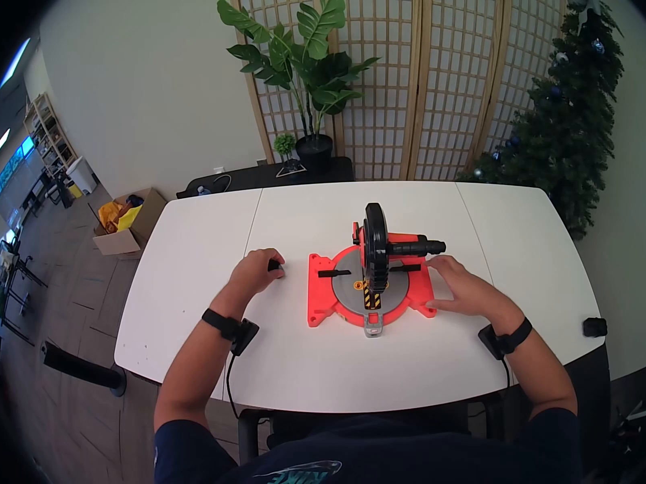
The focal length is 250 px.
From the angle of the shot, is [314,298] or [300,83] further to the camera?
[300,83]

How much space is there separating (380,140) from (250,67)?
2.495ft

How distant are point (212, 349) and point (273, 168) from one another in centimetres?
118.8

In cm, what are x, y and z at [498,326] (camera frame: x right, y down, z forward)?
(27.7, 13.5, 30.4)

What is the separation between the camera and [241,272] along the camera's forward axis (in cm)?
41.4

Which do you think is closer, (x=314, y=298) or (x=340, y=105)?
(x=314, y=298)

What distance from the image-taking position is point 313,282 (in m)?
0.497

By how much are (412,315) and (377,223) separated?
0.237 meters

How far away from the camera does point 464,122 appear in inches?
41.82

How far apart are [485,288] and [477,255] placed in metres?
0.213

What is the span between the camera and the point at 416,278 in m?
0.467

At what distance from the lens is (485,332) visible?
35.1 cm

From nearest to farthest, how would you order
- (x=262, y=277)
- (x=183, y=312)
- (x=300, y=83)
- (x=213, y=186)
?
(x=262, y=277)
(x=183, y=312)
(x=300, y=83)
(x=213, y=186)

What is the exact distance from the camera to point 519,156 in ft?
2.488

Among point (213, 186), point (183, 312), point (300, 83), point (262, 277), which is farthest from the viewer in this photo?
point (213, 186)

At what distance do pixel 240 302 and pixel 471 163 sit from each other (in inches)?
56.71

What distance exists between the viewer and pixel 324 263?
513 mm

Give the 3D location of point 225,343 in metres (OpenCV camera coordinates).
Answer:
(-0.161, 0.163, 0.358)

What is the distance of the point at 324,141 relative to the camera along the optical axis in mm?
1110

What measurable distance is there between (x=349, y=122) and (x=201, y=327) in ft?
3.727

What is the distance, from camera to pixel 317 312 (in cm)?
46.2

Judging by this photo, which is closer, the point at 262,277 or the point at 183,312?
the point at 262,277

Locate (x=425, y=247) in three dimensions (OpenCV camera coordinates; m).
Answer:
(0.132, 0.007, 0.301)
